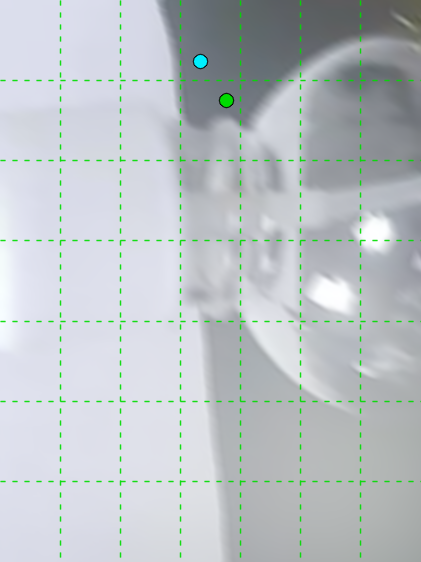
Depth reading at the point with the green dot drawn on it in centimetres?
Roughly 48.3 cm from the viewpoint.
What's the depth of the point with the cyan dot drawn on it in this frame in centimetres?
Somewhere near 54.1 cm.
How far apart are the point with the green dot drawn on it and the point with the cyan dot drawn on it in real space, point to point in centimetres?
Estimated: 6.7 cm.
